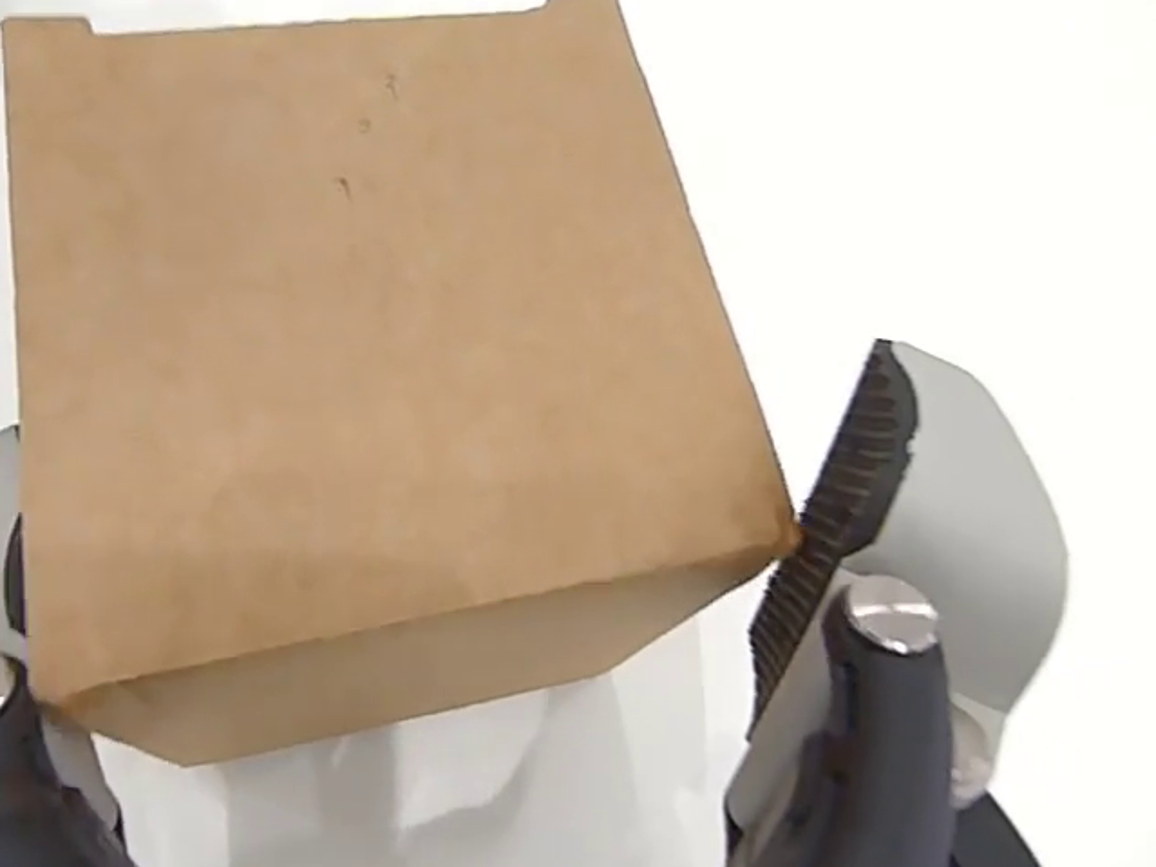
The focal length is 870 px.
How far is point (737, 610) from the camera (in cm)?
18.2
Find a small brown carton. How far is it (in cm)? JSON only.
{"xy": [362, 339], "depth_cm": 9.3}
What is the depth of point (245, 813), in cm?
15.5
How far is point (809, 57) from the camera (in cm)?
25.6
